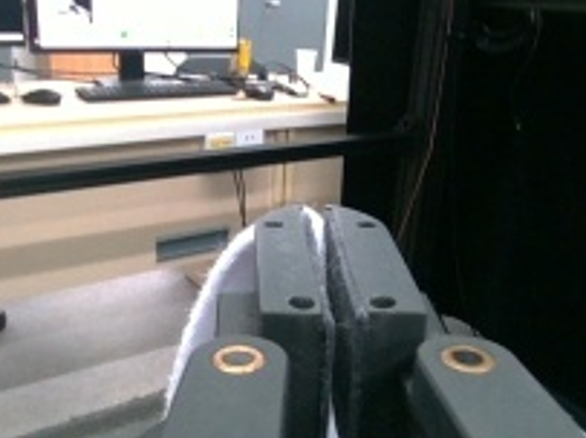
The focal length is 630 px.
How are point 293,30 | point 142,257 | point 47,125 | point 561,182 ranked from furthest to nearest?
point 293,30 → point 142,257 → point 561,182 → point 47,125

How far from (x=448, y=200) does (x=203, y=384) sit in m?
1.66

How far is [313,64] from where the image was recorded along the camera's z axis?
2.31 meters

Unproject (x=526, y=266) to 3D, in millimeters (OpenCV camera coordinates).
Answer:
(579, 119, 1604)

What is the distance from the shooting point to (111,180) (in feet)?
3.72

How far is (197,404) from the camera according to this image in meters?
0.06

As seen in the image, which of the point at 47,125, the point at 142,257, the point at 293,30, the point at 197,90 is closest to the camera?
the point at 47,125

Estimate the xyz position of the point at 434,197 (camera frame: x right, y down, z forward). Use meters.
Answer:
(0.358, -0.055, 1.637)

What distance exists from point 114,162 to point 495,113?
974 millimetres

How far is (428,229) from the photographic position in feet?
5.46

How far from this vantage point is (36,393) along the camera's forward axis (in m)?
1.64

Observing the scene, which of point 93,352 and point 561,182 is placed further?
point 93,352

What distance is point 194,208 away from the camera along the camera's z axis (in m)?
1.67

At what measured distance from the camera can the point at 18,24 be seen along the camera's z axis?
1.63 m

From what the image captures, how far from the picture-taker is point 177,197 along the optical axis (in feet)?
5.33

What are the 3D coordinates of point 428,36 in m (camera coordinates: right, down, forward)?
(0.314, -0.429, 1.496)

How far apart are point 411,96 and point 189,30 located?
2.433 ft

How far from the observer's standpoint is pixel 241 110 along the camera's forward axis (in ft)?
5.54

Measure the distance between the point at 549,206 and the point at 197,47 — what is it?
1.11 metres

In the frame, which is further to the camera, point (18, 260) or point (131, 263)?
point (131, 263)

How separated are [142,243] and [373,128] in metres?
0.66

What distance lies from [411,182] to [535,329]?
18.99 inches
